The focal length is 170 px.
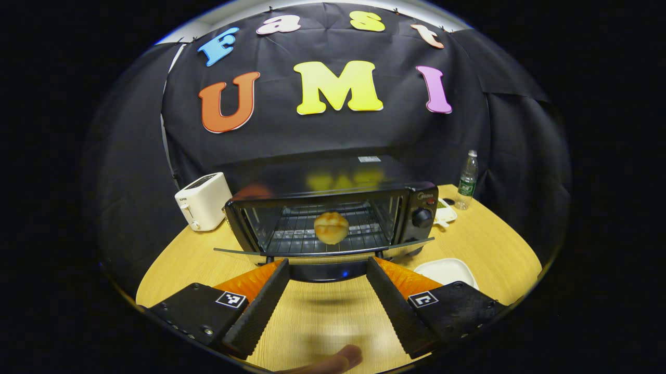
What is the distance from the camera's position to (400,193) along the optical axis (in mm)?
214

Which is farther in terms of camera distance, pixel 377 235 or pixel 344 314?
pixel 377 235

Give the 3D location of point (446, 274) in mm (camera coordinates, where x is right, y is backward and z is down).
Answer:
(227, -227, 189)

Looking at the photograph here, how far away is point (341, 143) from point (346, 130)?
2.33 inches

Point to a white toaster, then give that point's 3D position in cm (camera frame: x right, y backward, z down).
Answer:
(204,201), at (-37.0, -38.3, 3.7)

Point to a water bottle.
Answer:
(468,181)

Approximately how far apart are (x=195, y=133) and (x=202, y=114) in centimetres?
10.3

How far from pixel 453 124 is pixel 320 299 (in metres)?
0.866

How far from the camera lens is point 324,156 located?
59.6 cm

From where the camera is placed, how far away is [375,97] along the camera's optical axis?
0.533 meters

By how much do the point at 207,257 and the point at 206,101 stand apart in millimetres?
703

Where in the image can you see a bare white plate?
(446, 271)

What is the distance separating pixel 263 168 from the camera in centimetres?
59.6

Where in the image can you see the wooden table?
(322, 317)

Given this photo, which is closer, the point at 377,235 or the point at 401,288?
the point at 401,288

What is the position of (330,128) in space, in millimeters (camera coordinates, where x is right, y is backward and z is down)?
(-1, -565, -256)

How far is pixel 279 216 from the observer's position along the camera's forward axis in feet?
1.283

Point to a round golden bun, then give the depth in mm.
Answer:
[331, 227], 291 mm

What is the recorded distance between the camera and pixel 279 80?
19.36 inches

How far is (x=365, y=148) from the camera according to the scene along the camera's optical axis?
59.5 cm

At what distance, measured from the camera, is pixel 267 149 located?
0.574 meters

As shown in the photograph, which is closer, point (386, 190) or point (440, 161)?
point (386, 190)

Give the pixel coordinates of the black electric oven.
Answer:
(416,200)
